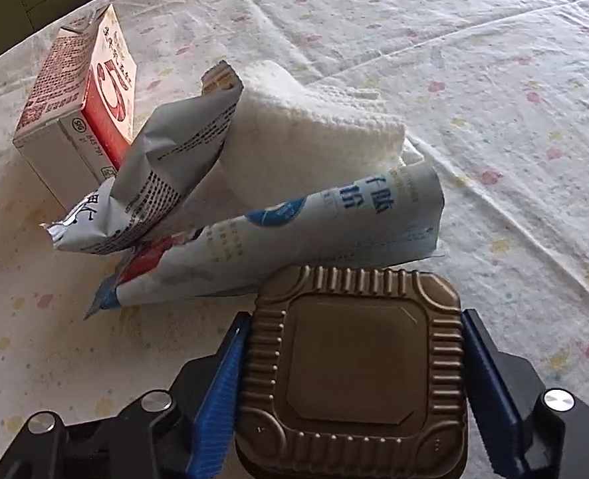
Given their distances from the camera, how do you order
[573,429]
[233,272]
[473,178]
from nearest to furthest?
[573,429]
[233,272]
[473,178]

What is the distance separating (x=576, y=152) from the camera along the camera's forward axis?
6.27 inches

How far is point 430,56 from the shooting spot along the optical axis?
21.0 centimetres

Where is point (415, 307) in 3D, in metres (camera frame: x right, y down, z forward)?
(0.031, 0.018, 0.103)

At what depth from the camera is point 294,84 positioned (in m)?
0.157

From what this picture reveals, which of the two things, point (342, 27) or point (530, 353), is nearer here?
point (530, 353)

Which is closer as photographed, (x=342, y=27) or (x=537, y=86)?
(x=537, y=86)

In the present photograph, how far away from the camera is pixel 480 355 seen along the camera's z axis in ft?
0.290

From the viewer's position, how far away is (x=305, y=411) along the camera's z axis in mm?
91

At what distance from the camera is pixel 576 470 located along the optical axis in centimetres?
5.0

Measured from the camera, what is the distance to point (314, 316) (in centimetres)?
10.5

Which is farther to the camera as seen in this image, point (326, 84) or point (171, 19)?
point (171, 19)

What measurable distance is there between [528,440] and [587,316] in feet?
0.272

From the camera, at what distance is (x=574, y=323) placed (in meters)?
0.118

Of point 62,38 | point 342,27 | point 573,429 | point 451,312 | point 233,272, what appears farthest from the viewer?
point 342,27

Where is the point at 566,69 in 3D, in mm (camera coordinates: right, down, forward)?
(164, -105, 195)

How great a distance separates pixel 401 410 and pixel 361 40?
21.1 centimetres

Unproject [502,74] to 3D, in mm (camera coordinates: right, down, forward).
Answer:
(115, -93, 196)

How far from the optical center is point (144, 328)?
0.142 metres

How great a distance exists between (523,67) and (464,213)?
4.84 inches

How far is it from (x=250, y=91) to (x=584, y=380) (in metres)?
0.154

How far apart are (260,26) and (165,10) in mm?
100

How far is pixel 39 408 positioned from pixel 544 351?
18.6cm
